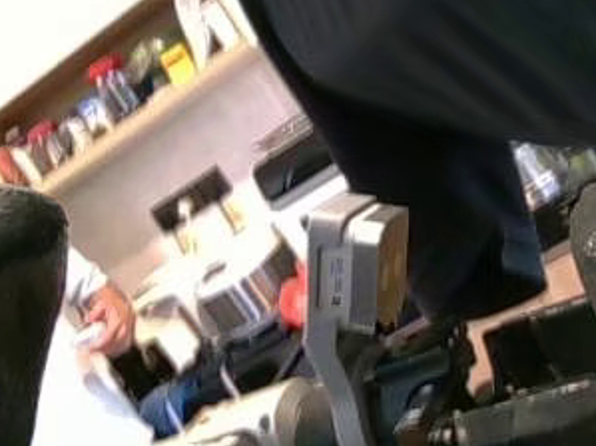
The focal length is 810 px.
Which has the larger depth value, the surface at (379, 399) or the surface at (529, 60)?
the surface at (529, 60)

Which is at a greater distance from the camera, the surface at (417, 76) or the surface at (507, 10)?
the surface at (417, 76)

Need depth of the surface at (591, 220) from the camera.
3.9 inches

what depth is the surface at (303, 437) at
11.1 inches

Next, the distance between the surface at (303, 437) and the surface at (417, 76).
10.9 inches

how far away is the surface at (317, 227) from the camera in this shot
10.1 inches

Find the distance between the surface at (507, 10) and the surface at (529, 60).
1.4 inches

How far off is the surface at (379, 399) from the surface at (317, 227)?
2.4 inches

